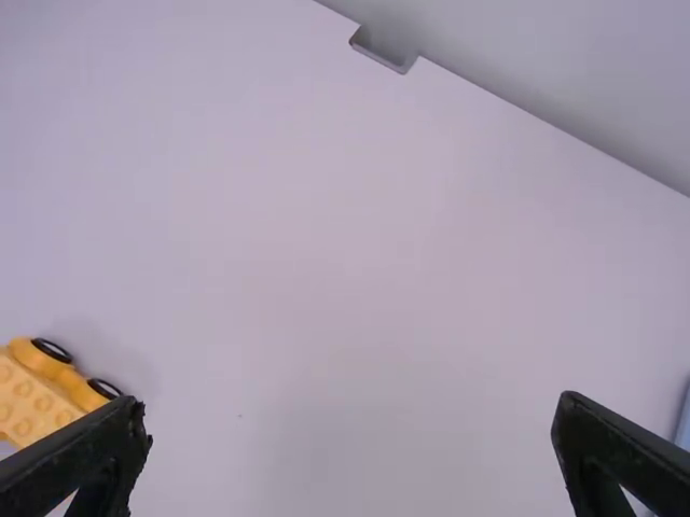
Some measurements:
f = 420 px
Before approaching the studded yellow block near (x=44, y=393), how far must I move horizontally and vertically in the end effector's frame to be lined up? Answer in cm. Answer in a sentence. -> Move the gripper 18.4 cm to the left and 10.9 cm down.
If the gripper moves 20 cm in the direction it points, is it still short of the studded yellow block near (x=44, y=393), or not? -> No
